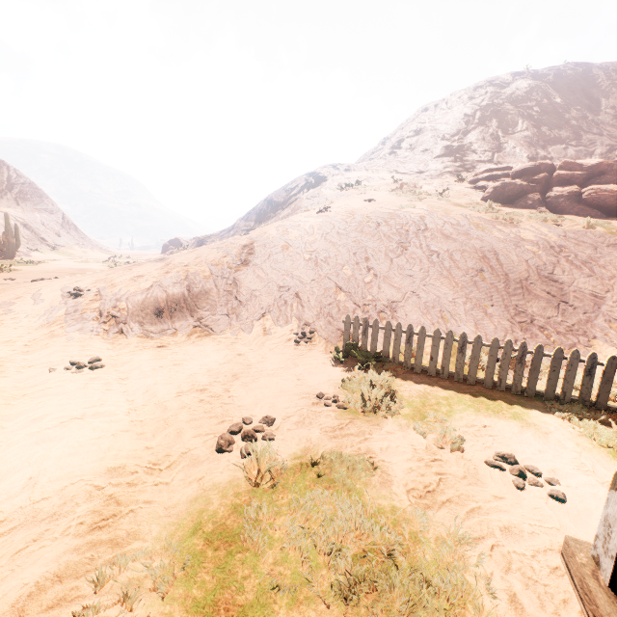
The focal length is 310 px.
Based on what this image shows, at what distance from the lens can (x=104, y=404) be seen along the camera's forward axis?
4621 mm

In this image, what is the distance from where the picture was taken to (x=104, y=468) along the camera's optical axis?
131 inches

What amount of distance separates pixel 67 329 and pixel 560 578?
361 inches

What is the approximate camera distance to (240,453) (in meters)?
3.68

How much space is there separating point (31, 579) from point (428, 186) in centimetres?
2443

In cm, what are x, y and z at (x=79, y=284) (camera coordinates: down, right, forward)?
(-70, -681, 917)

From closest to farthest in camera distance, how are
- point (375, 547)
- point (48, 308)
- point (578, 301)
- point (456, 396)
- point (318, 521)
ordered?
point (375, 547), point (318, 521), point (456, 396), point (48, 308), point (578, 301)

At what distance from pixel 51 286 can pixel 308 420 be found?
954 cm

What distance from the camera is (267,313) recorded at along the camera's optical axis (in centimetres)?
881

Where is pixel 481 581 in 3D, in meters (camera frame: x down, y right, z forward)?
(2.09, 1.32, 2.36)

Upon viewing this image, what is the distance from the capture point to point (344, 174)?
27625 millimetres

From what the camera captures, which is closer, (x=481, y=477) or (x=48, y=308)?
(x=481, y=477)

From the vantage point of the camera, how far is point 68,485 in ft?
10.1

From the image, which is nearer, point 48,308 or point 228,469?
point 228,469

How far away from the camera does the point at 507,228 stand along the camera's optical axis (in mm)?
11797

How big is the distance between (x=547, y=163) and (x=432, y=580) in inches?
814

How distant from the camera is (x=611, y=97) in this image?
108 feet

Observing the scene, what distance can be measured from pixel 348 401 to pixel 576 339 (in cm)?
680

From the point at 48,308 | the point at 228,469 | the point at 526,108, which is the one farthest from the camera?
the point at 526,108

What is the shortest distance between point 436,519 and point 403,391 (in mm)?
2828

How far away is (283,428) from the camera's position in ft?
14.1

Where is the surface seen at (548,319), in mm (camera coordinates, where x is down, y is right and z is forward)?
(306, 6619, 8523)

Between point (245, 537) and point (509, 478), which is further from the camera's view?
point (509, 478)
